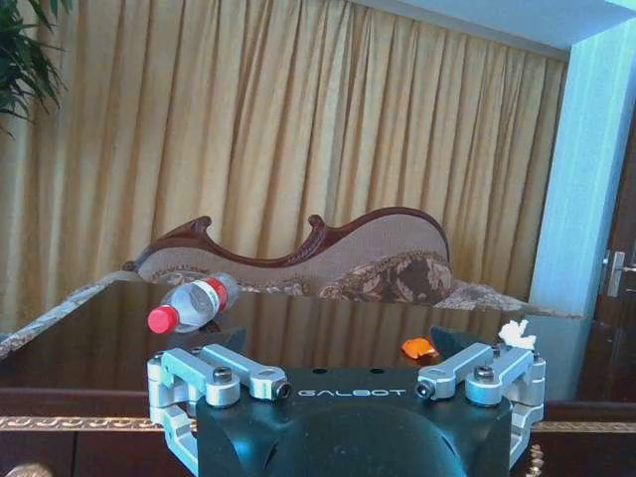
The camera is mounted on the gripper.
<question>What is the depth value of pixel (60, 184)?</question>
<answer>218.5 centimetres</answer>
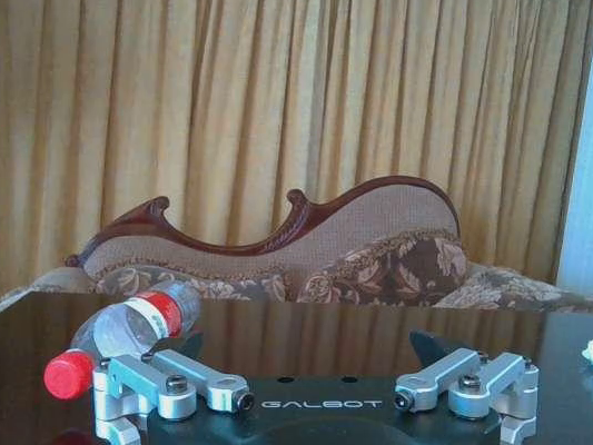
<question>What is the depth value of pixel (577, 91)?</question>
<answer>280.7 centimetres</answer>
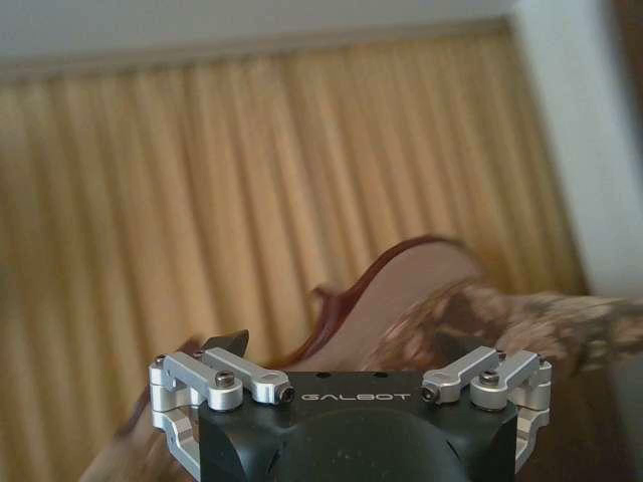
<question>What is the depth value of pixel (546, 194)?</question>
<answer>271.0 centimetres</answer>
